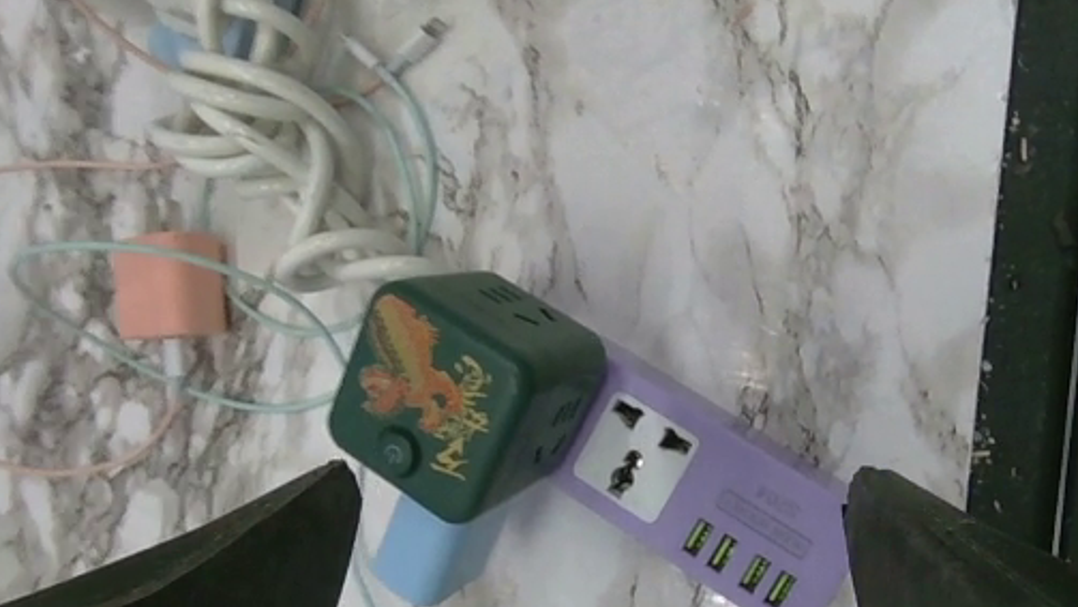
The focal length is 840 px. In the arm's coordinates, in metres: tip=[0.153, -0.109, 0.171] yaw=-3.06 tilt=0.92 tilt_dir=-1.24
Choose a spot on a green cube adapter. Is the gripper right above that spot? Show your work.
Green cube adapter: at (470, 387)
Spot straight below the gripper: (745, 447)
Gap right in the picture ≈ -0.063 m
Gap up in the picture ≈ 0.020 m
Picture right, in the arm's axes = (cos(yaw), sin(yaw)) = (cos(-3.06), sin(-3.06)) = (-0.997, -0.082)
Picture up, in the arm's axes = (-sin(yaw), cos(yaw)) = (0.082, -0.997)
Move = gap right · picture right + gap up · picture up = -0.063 · (-0.997, -0.082) + 0.020 · (0.082, -0.997) = (0.064, -0.015) m
Goal = tip + move = (0.153, -0.109) + (0.064, -0.015) = (0.217, -0.124) m
Length of the move = √(0.064² + (-0.015)²) = 0.066 m
Lined up (within 0.02 m)? 0.066 ≥ 0.02, so no
